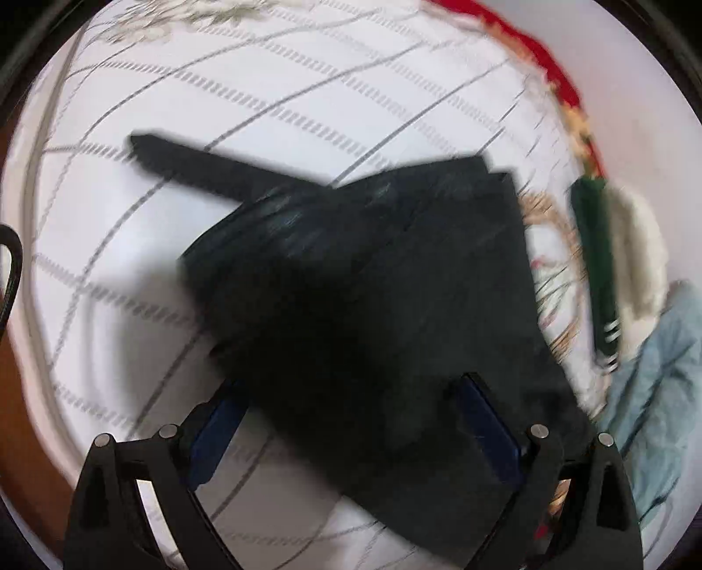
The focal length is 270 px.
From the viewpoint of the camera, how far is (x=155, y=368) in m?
0.100

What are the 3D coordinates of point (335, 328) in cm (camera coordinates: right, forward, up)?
(-0.7, 12.7, -1.7)

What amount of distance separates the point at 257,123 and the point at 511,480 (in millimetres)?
202

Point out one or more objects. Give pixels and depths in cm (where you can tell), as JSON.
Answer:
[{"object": "thin strap", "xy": [184, 162], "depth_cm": 11.0}, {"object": "black leather garment", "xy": [373, 298], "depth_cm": 13.3}, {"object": "white quilted bedspread", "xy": [263, 88], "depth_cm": 13.3}, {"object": "light blue cloth", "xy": [658, 394]}]

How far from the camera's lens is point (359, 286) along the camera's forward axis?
0.132 m

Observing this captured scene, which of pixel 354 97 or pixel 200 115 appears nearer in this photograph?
pixel 200 115

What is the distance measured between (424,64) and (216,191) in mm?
266

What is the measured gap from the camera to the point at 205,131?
116 millimetres

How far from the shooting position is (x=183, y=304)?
0.109 metres

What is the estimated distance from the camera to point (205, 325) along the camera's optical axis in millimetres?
113

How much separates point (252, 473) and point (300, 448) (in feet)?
0.102

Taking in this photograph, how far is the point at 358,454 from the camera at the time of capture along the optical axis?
12.3cm

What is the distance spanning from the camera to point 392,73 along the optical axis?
18.8 centimetres

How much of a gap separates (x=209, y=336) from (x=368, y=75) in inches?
8.95

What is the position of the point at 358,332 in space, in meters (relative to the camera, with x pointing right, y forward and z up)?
(0.003, 0.129, -0.019)

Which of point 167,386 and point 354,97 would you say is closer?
point 167,386

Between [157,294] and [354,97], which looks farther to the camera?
[354,97]

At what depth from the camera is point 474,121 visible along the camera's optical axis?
240 mm
